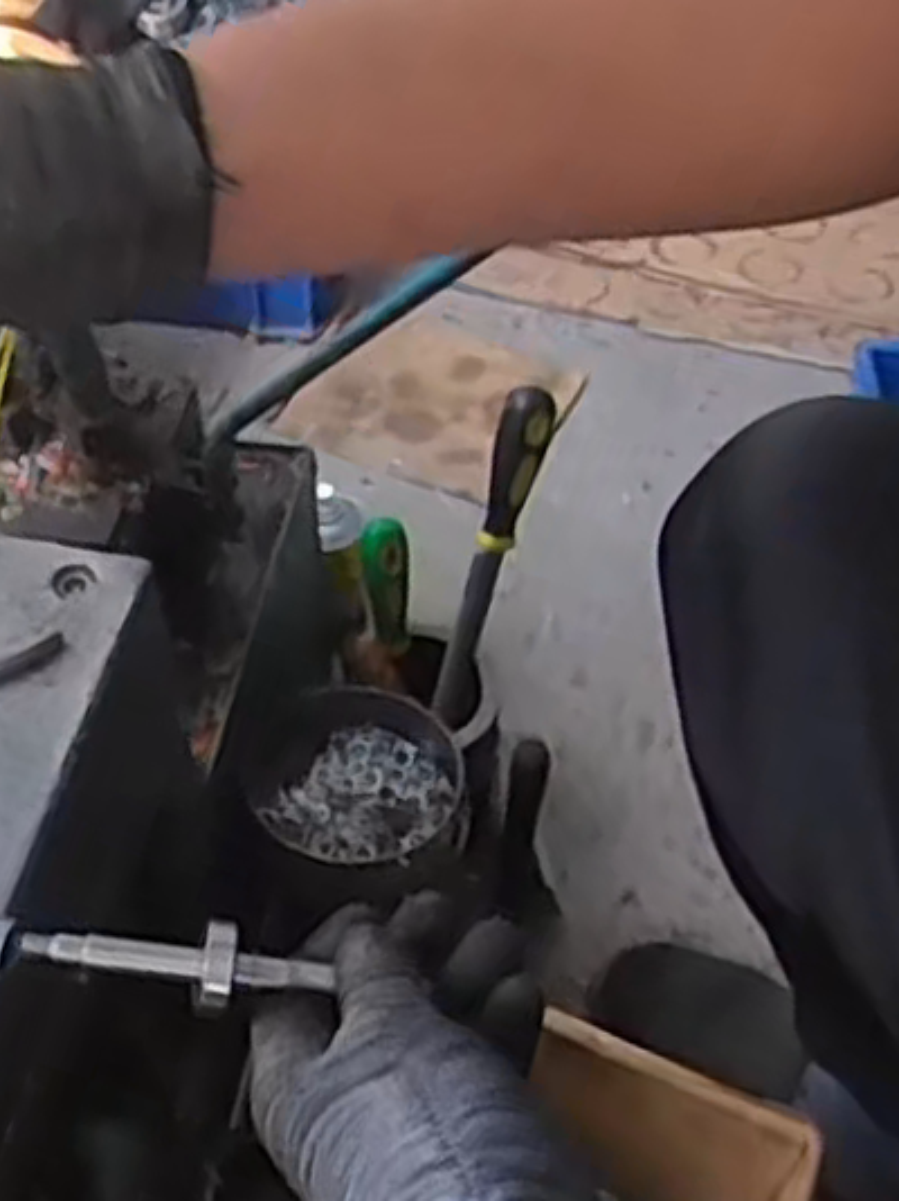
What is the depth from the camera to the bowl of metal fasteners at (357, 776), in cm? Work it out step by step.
Opposite edges: (252, 799), (462, 797)
True size parallel to the image plane ≈ 12.4 cm
Size in the image = √((462 − 252)² + (799 − 797)²) = 210 px
Focal length ≈ 1430 px
Depth = focal length × true size / size in the image = 1430 × 12.4 / 210 = 84.4 cm
